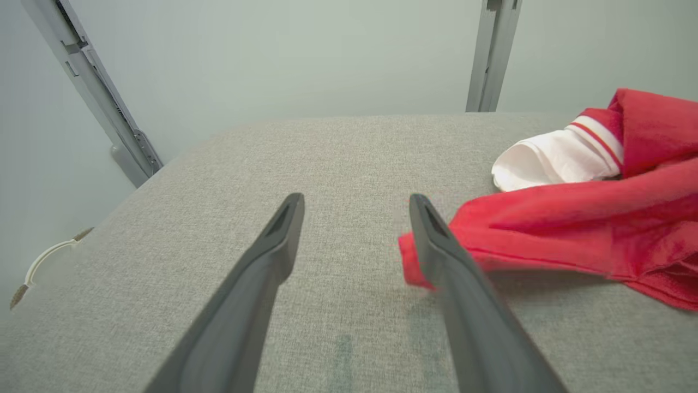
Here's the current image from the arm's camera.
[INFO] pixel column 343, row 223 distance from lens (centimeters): 22.6
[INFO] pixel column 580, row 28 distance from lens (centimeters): 52.7
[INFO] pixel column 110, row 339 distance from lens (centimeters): 17.0
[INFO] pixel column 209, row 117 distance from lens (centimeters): 75.1
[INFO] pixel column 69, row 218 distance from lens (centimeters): 62.2
